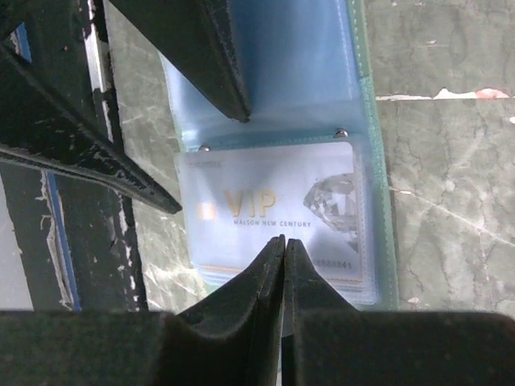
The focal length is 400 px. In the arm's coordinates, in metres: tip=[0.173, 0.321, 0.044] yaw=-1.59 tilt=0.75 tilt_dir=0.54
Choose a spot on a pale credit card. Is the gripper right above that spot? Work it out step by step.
Pale credit card: at (262, 192)
Going straight down, the gripper lands at: (307, 231)
Offset right in the image ~ -0.021 m
Offset up in the image ~ 0.015 m
Image right, in the arm's axes = (cos(yaw), sin(yaw)) = (cos(-1.59), sin(-1.59)) = (-0.019, -1.000)
Image up, in the arm's axes = (-sin(yaw), cos(yaw)) = (1.000, -0.019)
Move = offset right * image right + offset up * image up = -0.021 * (-0.019, -1.000) + 0.015 * (1.000, -0.019) = (0.015, 0.021) m
Goal = tip + move = (0.173, 0.321) + (0.015, 0.021) = (0.188, 0.342) m
Distance to move = sqrt(0.015**2 + 0.021**2) = 0.026 m
Lined up (within 0.02 m)? 0.026 >= 0.02, so no
